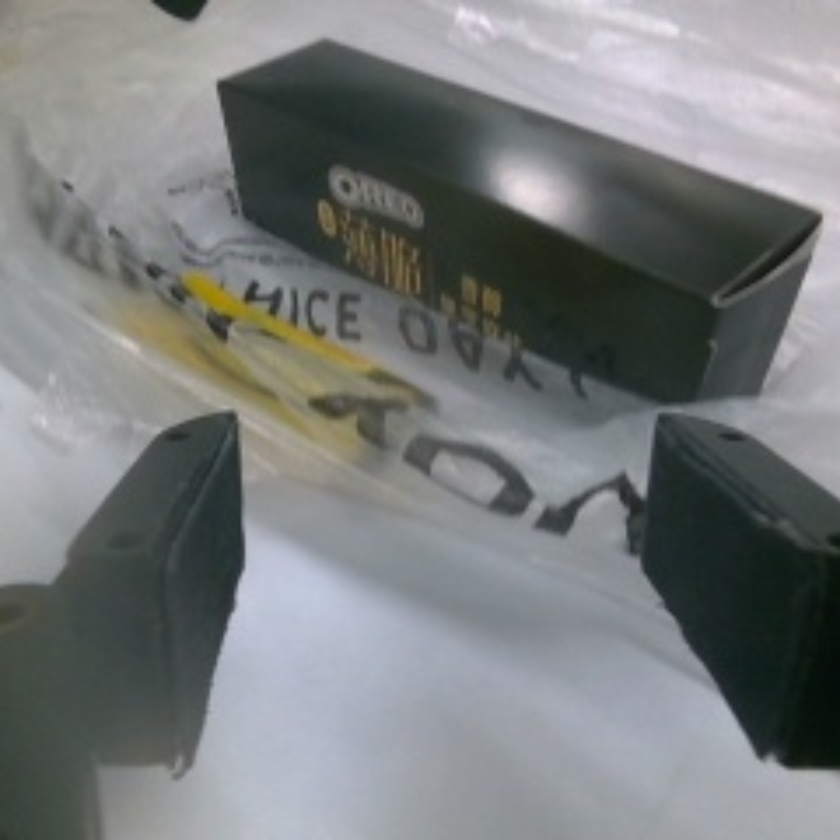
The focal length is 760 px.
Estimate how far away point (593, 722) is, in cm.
15.0
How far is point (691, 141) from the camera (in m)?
0.312
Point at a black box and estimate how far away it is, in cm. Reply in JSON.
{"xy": [617, 260], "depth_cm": 16.6}
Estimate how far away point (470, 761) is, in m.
0.146
